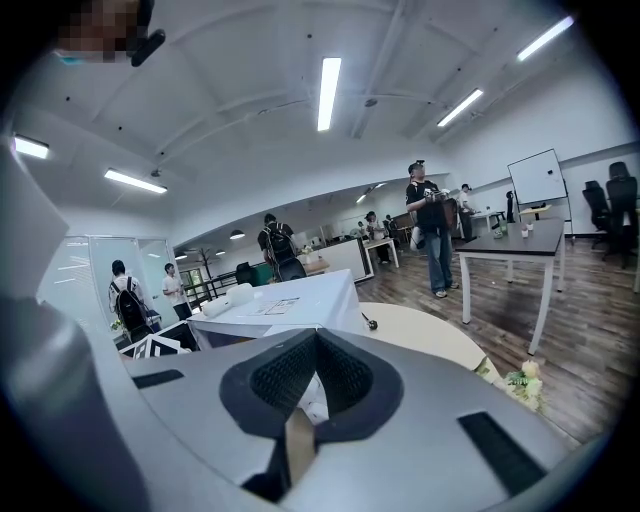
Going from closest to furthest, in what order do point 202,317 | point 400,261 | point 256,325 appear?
point 256,325 < point 202,317 < point 400,261

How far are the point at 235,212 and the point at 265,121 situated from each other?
212.2cm

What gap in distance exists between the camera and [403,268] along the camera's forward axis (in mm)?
3525

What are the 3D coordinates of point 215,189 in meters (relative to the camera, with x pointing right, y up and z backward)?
(-2.538, 1.625, -3.178)

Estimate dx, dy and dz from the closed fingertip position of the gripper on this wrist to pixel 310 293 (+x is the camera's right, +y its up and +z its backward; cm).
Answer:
(-0.7, -3.0, -20.7)

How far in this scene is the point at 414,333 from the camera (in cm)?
41.4

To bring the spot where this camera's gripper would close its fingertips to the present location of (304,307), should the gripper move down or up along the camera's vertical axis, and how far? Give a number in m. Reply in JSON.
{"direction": "down", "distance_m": 0.038}

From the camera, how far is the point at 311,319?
20.0 cm

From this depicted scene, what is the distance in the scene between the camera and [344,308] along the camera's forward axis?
0.954 feet

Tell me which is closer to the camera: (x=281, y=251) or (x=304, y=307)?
(x=304, y=307)

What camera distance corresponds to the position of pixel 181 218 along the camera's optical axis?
126.03 inches

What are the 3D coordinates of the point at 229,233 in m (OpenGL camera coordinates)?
(-2.914, 0.698, -4.579)

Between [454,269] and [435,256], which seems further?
[454,269]

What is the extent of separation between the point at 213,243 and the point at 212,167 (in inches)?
98.05

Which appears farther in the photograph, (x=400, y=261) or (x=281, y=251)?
(x=400, y=261)

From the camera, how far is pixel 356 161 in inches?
129.65

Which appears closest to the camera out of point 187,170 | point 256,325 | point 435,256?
point 256,325

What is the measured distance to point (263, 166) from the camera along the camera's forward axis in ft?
10.477

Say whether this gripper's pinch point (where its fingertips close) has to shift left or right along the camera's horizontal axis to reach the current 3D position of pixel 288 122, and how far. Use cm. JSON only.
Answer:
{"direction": "left", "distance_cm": 61.3}

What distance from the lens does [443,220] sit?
1.723 meters

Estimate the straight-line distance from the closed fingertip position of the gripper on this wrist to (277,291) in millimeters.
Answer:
314

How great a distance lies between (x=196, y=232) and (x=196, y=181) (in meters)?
1.381

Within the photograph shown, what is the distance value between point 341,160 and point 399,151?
1.717 metres

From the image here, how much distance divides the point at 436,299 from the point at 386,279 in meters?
1.434

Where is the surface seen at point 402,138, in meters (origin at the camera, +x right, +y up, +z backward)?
(2.403, 3.273, -3.290)

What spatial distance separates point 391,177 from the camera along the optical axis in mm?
3346

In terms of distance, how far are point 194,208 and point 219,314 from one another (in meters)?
4.344
